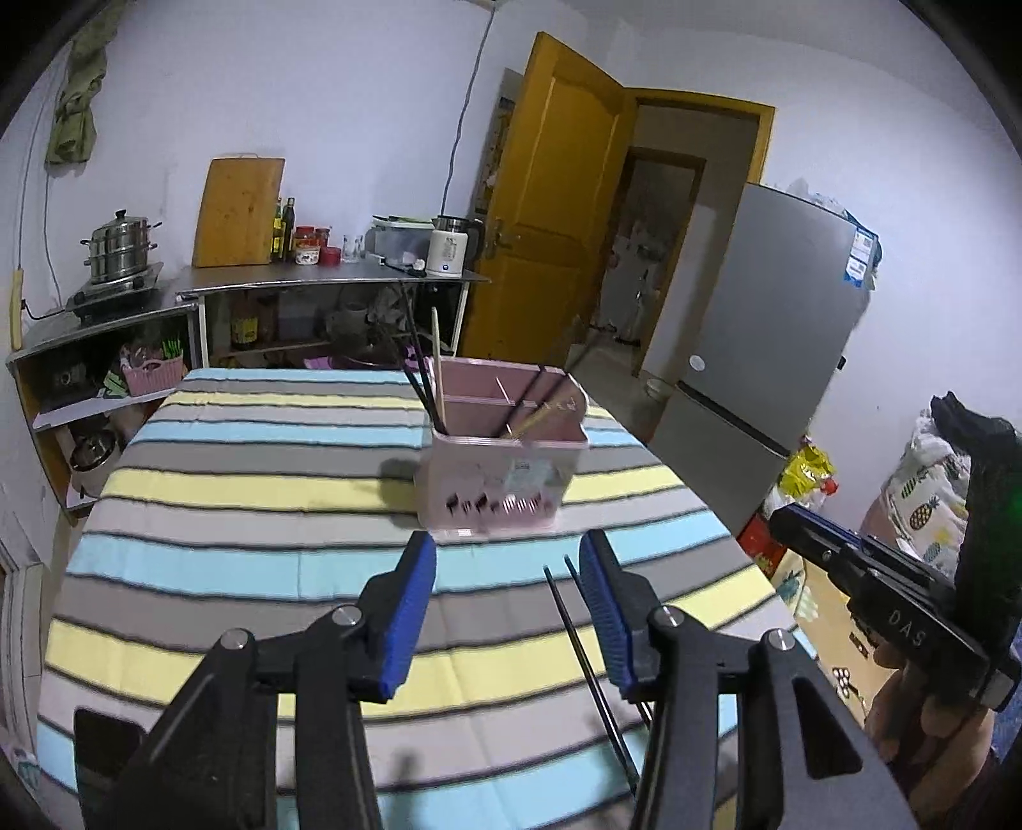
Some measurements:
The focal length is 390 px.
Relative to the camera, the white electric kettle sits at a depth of 132 cm.
